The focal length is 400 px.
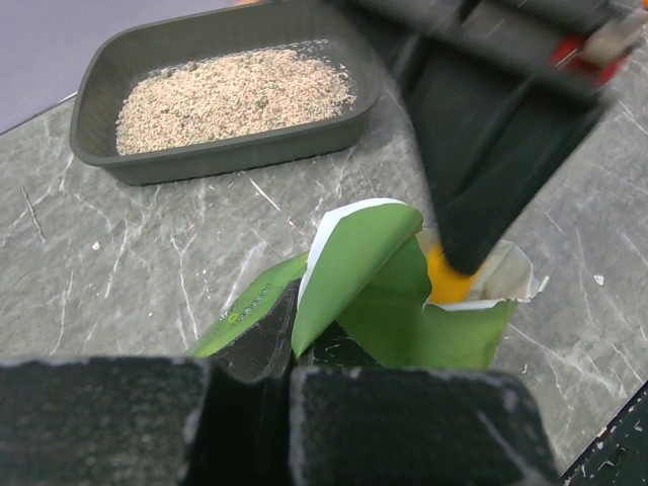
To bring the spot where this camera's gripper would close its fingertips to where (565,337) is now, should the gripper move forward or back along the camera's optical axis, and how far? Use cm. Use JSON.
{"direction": "forward", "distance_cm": 18.0}

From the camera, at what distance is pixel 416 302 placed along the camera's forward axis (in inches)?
6.31

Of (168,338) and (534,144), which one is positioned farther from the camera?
(168,338)

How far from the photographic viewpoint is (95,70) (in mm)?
504

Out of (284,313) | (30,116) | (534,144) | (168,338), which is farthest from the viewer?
(30,116)

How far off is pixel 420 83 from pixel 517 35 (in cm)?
3.3

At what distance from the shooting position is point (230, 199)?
44.4 cm

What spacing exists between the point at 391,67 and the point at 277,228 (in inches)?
11.57

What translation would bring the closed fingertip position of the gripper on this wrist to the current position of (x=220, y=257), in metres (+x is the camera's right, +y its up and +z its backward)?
(-0.099, 0.005, -0.258)

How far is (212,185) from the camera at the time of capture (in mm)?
457

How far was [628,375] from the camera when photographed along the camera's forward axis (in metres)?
0.31

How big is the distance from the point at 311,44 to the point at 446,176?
49.5 centimetres

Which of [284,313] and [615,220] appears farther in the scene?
[615,220]

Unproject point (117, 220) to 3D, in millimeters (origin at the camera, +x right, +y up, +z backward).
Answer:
(-232, 29, -447)

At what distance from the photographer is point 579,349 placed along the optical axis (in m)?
0.32

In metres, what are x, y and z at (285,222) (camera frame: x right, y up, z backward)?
(-0.040, 0.025, -0.420)

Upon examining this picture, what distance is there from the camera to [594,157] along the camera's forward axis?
0.42 meters

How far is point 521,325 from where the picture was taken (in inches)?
13.32

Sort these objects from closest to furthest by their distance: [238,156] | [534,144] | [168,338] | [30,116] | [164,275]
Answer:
[534,144]
[168,338]
[164,275]
[238,156]
[30,116]

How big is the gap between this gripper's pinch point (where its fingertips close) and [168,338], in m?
0.27

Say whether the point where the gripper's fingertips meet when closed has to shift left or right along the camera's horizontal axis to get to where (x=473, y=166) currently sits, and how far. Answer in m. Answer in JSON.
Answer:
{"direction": "right", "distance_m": 0.060}

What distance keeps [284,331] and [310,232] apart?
0.32 metres

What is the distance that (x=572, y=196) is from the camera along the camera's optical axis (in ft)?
1.30

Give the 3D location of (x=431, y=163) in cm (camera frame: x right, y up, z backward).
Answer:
(4.1, 3.1, -15.0)

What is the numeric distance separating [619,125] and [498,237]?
1.351 ft

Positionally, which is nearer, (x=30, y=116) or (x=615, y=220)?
(x=615, y=220)

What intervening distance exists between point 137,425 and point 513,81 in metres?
0.14
